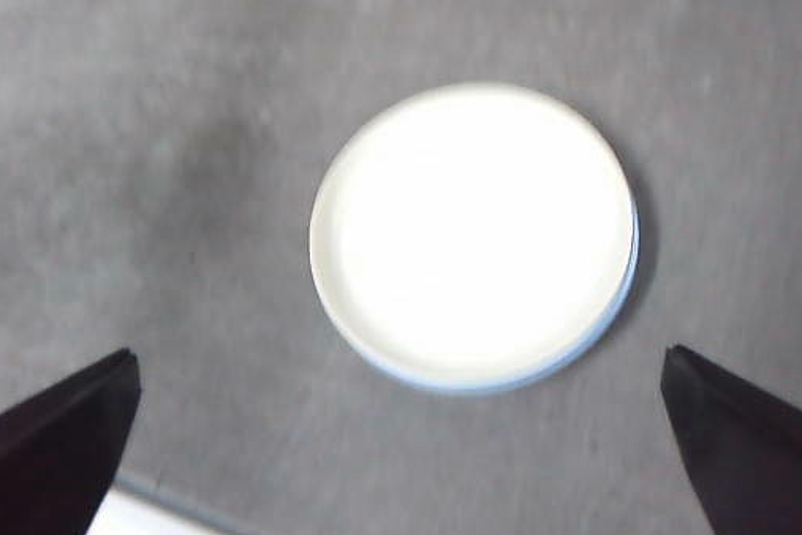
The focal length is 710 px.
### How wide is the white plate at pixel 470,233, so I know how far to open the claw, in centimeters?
21.2 centimeters

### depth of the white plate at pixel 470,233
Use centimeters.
47.4 centimeters

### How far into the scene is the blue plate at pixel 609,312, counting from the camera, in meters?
0.404 meters

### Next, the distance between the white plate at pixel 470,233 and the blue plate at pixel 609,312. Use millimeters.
108 millimeters

